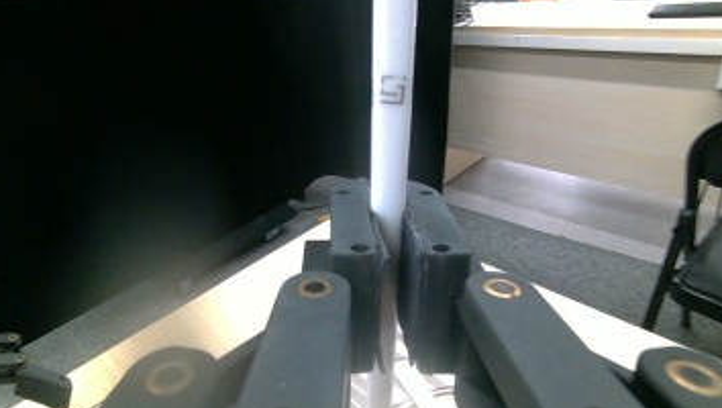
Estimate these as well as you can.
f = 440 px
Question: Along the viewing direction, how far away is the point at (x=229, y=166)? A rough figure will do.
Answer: 152 cm

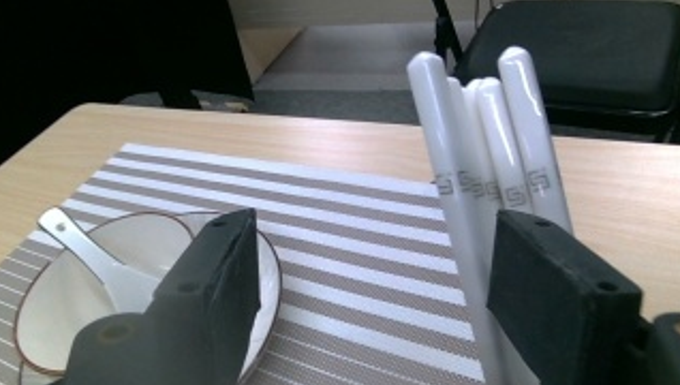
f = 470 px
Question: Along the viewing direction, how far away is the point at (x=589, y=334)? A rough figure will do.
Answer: 7 cm

